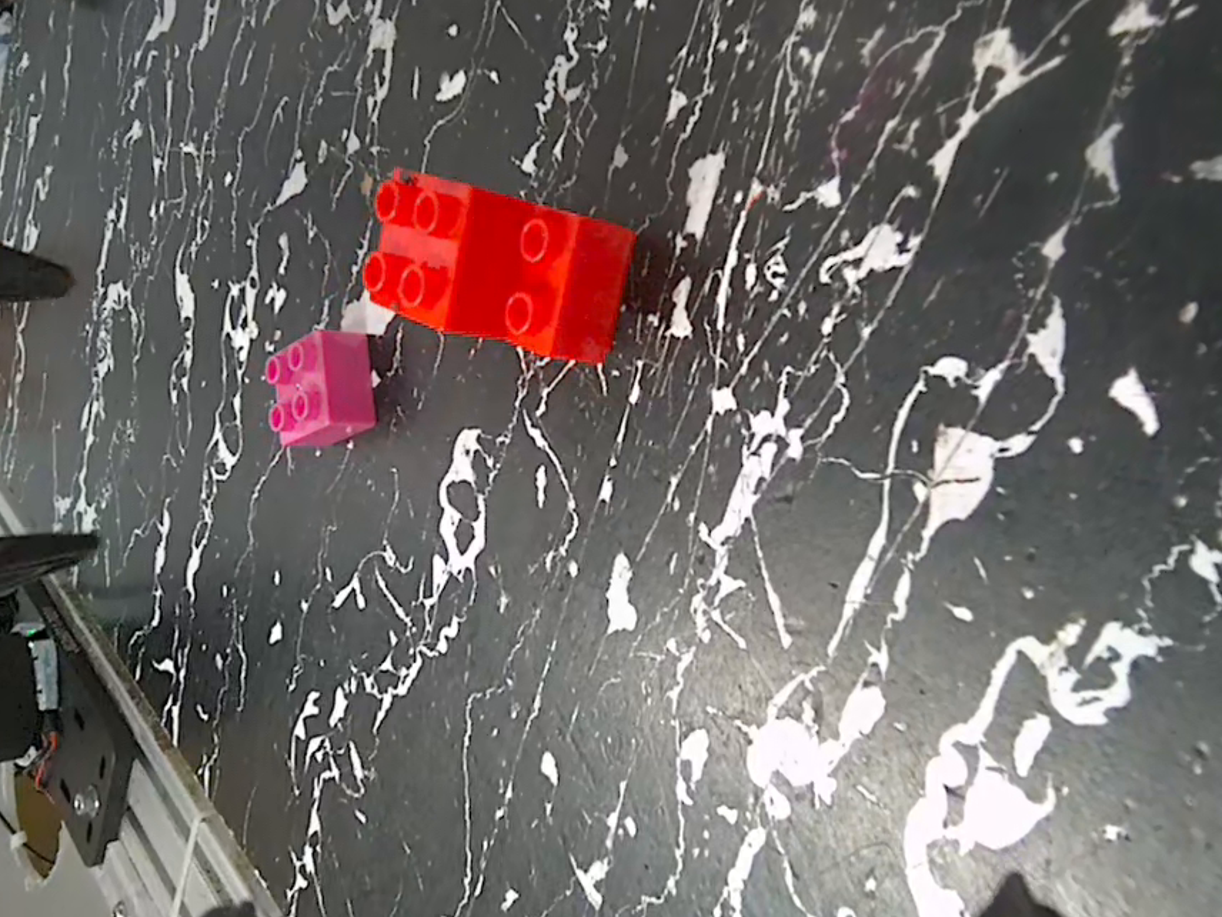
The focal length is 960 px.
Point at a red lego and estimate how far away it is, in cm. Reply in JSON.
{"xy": [491, 266], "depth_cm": 22.3}
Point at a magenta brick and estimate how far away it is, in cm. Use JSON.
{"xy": [320, 379], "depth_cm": 32.4}
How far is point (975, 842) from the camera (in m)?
0.19
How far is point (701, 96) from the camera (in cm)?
24.6
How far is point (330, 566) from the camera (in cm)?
35.1
